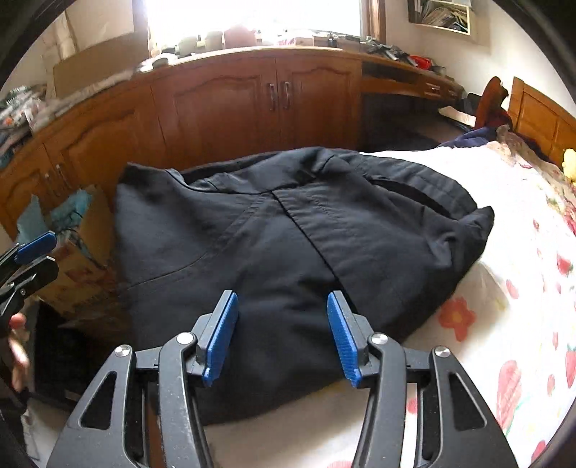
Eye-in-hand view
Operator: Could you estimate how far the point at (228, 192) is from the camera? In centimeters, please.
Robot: 16.9 cm.
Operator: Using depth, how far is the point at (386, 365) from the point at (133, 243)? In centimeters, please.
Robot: 14.9 cm.
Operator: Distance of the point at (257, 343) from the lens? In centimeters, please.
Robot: 10.6 cm.
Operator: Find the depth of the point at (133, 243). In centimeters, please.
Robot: 12.0 cm.
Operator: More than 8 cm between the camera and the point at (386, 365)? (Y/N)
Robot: N.
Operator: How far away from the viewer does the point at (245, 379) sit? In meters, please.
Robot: 0.096 m.
